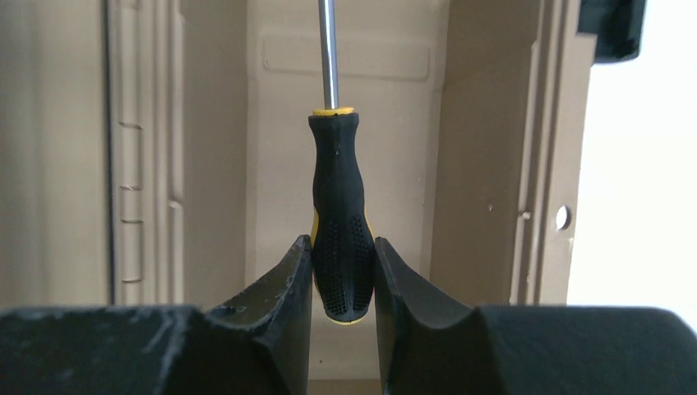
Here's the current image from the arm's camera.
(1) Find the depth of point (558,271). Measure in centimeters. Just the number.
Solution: 20.9
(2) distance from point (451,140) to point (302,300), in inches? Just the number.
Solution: 10.7
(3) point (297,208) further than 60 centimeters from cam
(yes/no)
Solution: No.
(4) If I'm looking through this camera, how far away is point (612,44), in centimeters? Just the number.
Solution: 23.0
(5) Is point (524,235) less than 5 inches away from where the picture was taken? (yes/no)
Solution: No.
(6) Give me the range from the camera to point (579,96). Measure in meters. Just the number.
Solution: 0.200
